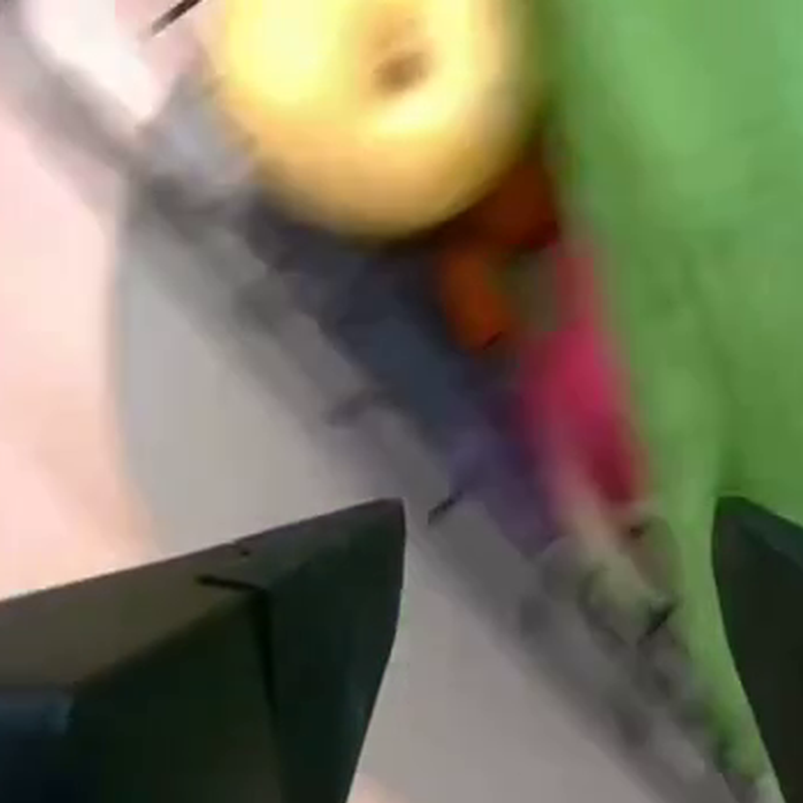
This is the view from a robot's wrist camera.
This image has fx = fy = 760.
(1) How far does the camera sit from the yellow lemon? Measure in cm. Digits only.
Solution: 15.9
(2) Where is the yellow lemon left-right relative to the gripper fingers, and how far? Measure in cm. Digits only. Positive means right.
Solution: -3.6
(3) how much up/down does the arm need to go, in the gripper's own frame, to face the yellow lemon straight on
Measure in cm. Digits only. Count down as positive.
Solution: -6.4
